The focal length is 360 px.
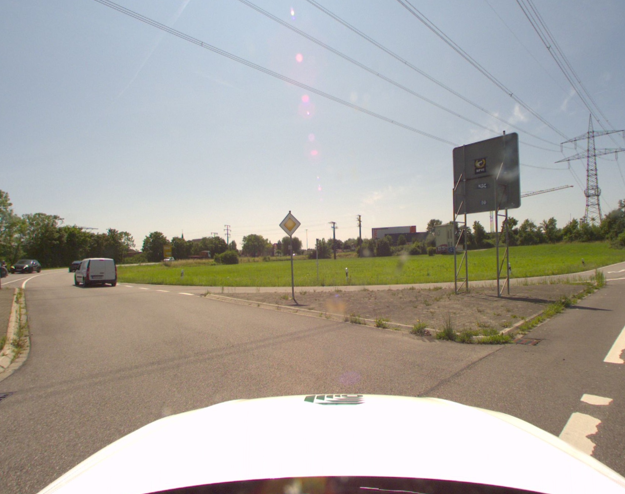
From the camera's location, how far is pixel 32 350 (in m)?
6.57

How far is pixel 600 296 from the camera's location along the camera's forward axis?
36.9 ft

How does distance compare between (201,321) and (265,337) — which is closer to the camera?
(265,337)

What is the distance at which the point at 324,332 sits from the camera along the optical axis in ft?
24.0

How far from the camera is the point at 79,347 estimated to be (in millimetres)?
6688

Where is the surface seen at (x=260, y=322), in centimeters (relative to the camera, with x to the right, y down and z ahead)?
(-125, 184, 886)

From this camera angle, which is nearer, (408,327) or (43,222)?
(408,327)

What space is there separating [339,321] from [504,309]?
4194 millimetres

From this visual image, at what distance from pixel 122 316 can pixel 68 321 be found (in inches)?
48.2

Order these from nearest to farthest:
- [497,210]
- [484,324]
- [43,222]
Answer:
[484,324] < [497,210] < [43,222]

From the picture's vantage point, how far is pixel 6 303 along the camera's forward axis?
13.7m

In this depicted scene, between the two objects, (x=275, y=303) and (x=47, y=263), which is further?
(x=47, y=263)

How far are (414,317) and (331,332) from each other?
85.1 inches

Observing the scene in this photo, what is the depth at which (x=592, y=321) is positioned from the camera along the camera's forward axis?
7.36m

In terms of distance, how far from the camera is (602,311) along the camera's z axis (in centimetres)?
845

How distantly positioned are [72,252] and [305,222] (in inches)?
2840

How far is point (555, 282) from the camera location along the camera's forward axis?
15.2 meters

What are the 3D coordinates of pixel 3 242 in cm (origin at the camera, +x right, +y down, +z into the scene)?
(-3920, -54, 4776)

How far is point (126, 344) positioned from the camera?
6.81 metres

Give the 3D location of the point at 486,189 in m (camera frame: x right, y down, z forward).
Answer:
(6.23, -2.04, 12.59)

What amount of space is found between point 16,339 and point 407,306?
28.5ft

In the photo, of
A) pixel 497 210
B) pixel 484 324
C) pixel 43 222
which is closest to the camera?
pixel 484 324

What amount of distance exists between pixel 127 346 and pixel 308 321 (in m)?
3.86
